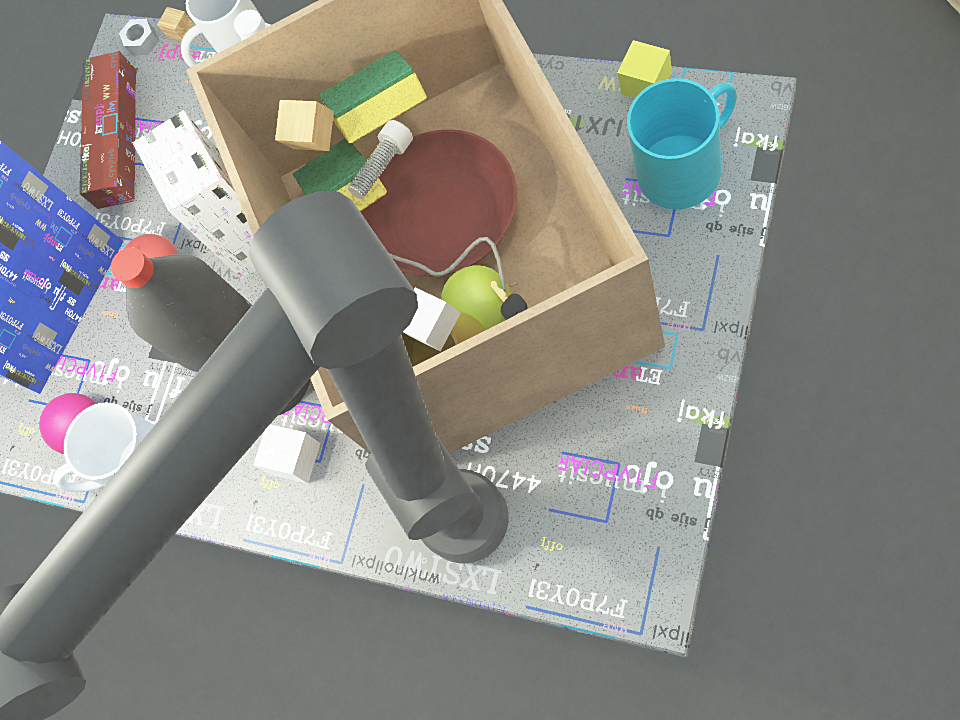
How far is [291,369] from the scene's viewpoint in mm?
627

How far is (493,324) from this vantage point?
112.3 cm

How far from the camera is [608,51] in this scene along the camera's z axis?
6.953 ft

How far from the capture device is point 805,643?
1711mm

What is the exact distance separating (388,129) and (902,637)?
1.12 metres

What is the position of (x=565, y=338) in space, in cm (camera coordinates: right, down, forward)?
(7.6, -1.9, 100.7)

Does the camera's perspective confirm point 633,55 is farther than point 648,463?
Yes

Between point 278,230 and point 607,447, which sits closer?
point 278,230

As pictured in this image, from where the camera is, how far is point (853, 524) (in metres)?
1.75

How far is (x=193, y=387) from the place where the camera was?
0.65m

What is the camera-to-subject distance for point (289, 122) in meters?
1.09

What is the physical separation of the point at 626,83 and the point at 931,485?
906 millimetres

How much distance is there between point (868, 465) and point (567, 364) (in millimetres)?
900

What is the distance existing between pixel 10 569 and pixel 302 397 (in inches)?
44.23

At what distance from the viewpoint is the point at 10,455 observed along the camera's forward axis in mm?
1259

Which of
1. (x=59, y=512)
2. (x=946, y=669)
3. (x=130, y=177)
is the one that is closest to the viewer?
(x=130, y=177)

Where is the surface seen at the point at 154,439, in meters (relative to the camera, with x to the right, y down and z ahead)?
(-0.191, 0.047, 0.660)
